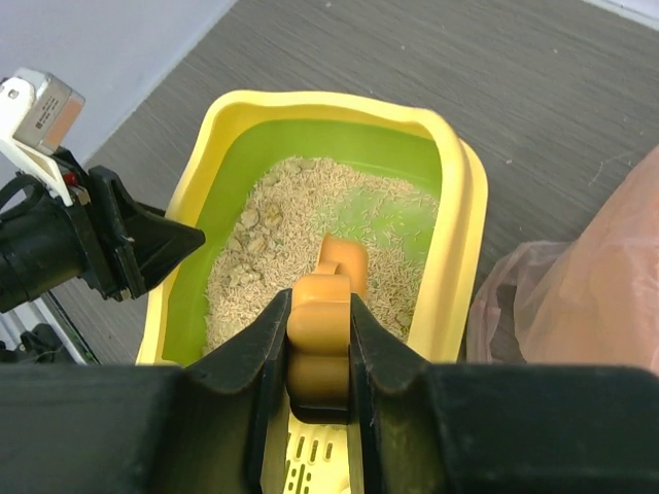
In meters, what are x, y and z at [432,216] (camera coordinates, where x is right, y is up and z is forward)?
(0.115, 0.037, 0.427)

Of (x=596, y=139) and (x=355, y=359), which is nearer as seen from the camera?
(x=355, y=359)

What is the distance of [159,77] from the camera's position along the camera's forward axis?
1.972 ft

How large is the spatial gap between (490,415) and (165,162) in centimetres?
58.4

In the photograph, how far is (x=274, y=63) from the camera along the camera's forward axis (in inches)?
21.68

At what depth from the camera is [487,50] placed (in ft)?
1.55

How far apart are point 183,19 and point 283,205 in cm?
38.3

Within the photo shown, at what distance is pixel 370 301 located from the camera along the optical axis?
417mm

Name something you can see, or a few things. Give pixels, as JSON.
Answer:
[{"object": "small orange slotted scoop", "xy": [340, 262]}]

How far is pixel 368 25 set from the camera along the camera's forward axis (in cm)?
52.7

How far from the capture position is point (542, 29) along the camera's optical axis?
46.3 cm

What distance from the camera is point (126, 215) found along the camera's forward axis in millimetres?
282

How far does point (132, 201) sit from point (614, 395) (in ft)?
0.98

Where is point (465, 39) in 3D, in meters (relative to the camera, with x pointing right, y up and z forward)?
(0.172, 0.257, 0.485)

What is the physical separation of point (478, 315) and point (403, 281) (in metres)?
0.08

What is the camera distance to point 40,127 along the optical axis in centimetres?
23.5

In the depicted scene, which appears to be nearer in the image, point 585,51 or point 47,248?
point 47,248
